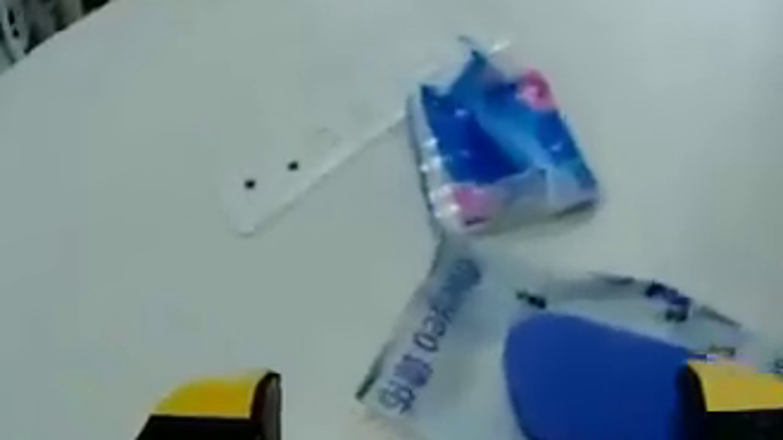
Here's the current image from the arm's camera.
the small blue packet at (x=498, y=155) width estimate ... 10.8 centimetres
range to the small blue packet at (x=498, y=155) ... 30.6 centimetres
